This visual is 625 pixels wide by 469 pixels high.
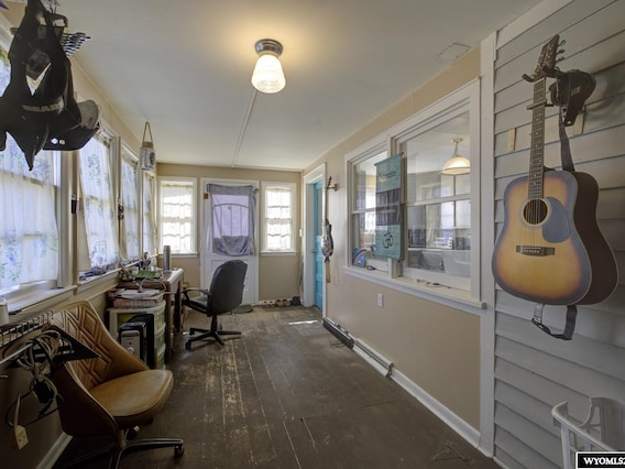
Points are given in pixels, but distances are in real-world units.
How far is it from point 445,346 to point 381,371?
85 cm

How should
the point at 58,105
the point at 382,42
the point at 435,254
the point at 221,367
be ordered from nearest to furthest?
the point at 58,105
the point at 382,42
the point at 435,254
the point at 221,367

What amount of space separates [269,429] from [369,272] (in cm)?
169

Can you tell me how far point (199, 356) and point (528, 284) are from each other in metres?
2.90

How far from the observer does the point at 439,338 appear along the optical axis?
6.86 feet

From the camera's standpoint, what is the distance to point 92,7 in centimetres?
142

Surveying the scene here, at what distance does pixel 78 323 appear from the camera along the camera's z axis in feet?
5.26

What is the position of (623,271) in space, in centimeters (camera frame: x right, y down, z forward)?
(122, 15, 120)

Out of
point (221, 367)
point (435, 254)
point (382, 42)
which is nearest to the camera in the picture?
point (382, 42)

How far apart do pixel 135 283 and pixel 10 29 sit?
197 centimetres

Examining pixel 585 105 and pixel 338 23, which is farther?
pixel 338 23

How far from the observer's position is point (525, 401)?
1534mm

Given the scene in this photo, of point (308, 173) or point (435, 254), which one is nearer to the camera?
point (435, 254)

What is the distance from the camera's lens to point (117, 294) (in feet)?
7.93

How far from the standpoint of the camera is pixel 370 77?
7.09 ft

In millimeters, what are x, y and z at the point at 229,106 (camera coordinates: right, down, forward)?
(-754, -1155, 2613)

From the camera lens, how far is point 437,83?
215 cm

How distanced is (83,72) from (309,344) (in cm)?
320

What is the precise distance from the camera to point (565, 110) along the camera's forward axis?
4.31ft

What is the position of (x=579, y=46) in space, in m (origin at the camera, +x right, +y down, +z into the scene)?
(1.16, -0.82, 1.33)

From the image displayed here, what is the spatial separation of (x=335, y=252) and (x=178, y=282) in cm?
202

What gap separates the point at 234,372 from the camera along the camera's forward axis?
105 inches

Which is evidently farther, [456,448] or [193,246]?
[193,246]
